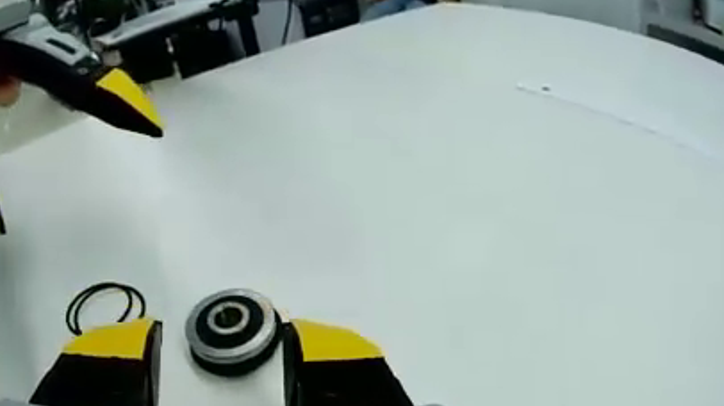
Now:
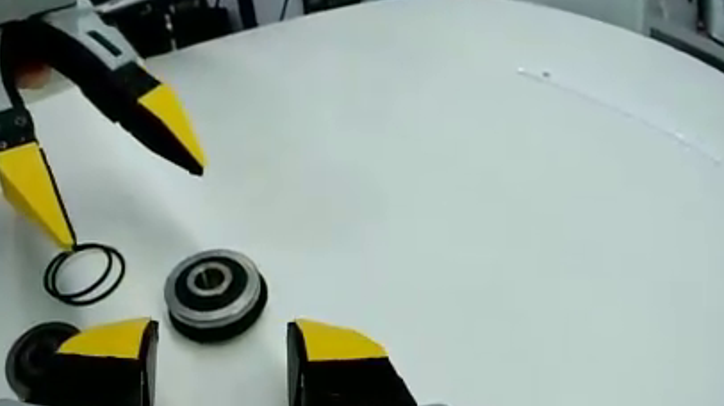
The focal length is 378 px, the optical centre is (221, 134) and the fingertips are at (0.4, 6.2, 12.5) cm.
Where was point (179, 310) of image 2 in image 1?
[200, 348]
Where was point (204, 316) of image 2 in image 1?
[223, 352]
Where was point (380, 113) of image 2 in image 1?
[382, 137]
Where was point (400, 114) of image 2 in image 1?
[401, 138]
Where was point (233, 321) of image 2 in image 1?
[251, 357]
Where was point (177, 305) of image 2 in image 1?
[198, 343]
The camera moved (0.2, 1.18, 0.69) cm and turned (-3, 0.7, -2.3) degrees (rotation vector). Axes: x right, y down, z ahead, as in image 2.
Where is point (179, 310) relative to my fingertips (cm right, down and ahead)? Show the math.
Match in image 1: (200, 348)
Lens distortion: too large to triangulate
Depth ≈ 14.1 cm
Right of the camera ≈ -1.7 cm
Down from the camera ≈ 7.2 cm
Offset = (right, down, depth) - fingertips = (-1.7, 7.2, 14.1) - (0.4, 6.2, 12.5) = (-2.1, 1.0, 1.6) cm
Between the fingers? no
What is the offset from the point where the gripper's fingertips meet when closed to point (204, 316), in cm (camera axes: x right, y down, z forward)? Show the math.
Match in image 1: (223, 352)
Lens distortion: too large to triangulate
Depth ≈ 13.7 cm
Right of the camera ≈ -0.7 cm
Down from the camera ≈ 7.2 cm
Offset = (right, down, depth) - fingertips = (-0.7, 7.2, 13.7) - (0.4, 6.2, 12.5) = (-1.1, 1.0, 1.2) cm
Between the fingers? maybe
